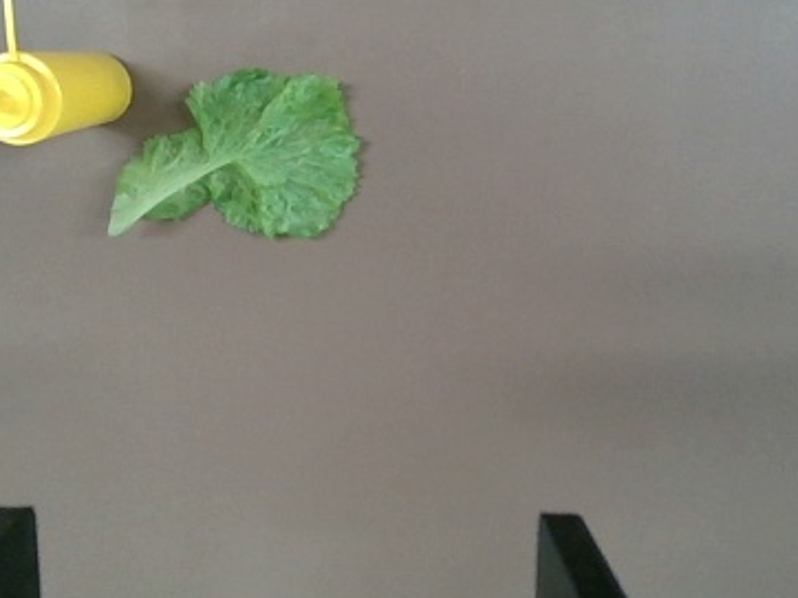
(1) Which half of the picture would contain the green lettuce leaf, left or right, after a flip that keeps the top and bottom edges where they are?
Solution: right
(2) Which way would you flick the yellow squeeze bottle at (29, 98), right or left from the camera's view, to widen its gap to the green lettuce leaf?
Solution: left
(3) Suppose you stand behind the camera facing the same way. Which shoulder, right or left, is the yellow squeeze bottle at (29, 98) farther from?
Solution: right
